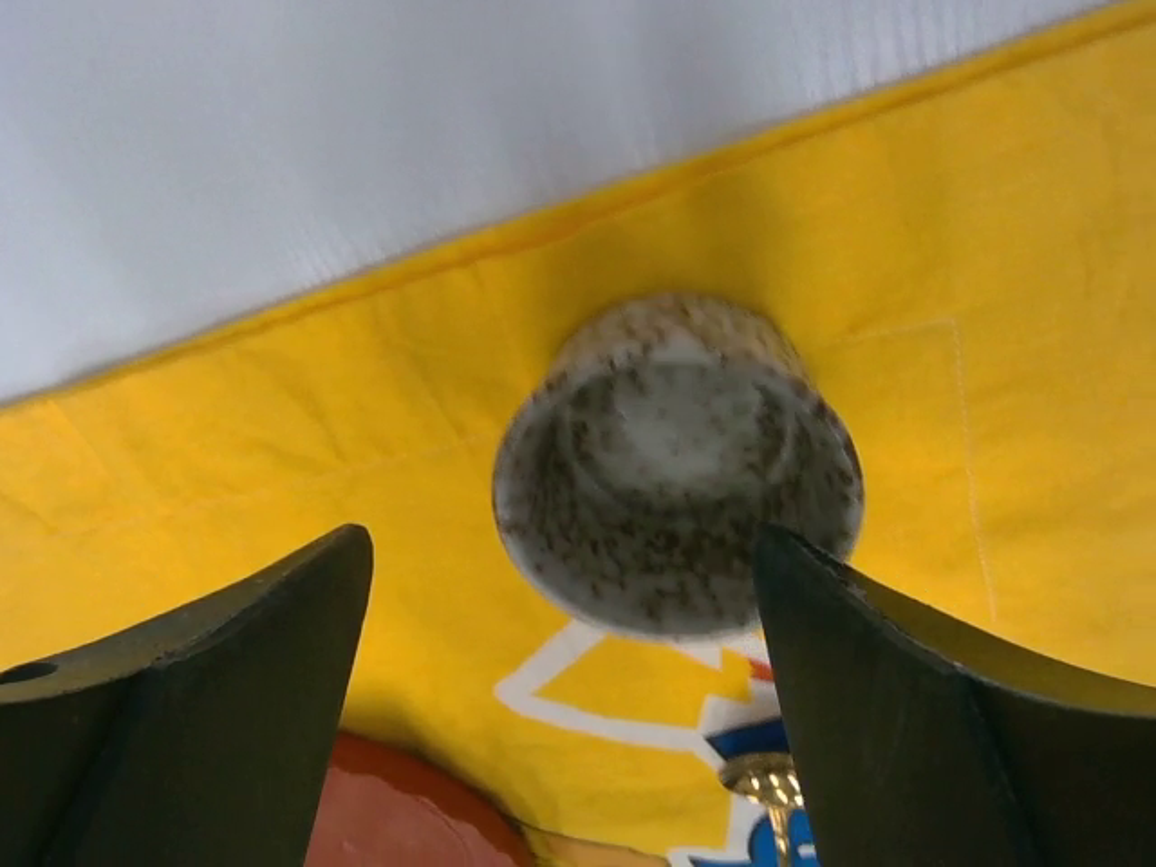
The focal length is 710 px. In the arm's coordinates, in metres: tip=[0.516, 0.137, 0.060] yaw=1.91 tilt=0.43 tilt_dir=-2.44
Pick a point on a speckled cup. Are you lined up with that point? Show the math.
Speckled cup: pixel (676, 428)
Where the gripper would land: (569, 504)
Gap right in the image ≈ 0.022 m
Gap up in the image ≈ 0.014 m
Image right, in the arm's axes = (cos(yaw), sin(yaw)) = (cos(1.91), sin(1.91)) = (-0.333, 0.943)
Image up, in the arm's axes = (-sin(yaw), cos(yaw)) = (-0.943, -0.333)
Move = gap right × image right + gap up × image up = 0.022 × (-0.333, 0.943) + 0.014 × (-0.943, -0.333) = (-0.021, 0.016) m
Goal = tip + move = (0.516, 0.137) + (-0.021, 0.016) = (0.495, 0.153) m
Length of the move = √((-0.021)² + 0.016²) = 0.026 m
Lined up (within 0.02 m)? 0.026 ≥ 0.02, so no
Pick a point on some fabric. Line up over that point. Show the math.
Fabric: pixel (941, 233)
Where the gripper would land: (569, 504)
Gap right in the image ≈ 0.071 m
Gap up in the image ≈ 0.060 m
Image right, in the arm's axes = (cos(yaw), sin(yaw)) = (cos(1.91), sin(1.91)) = (-0.333, 0.943)
Image up, in the arm's axes = (-sin(yaw), cos(yaw)) = (-0.943, -0.333)
Move = gap right × image right + gap up × image up = 0.071 × (-0.333, 0.943) + 0.060 × (-0.943, -0.333) = (-0.080, 0.047) m
Goal = tip + move = (0.516, 0.137) + (-0.080, 0.047) = (0.436, 0.184) m
Length of the move = √((-0.080)² + 0.047²) = 0.093 m
Already lined up (within 0.02 m)? 0.093 ≥ 0.02, so no
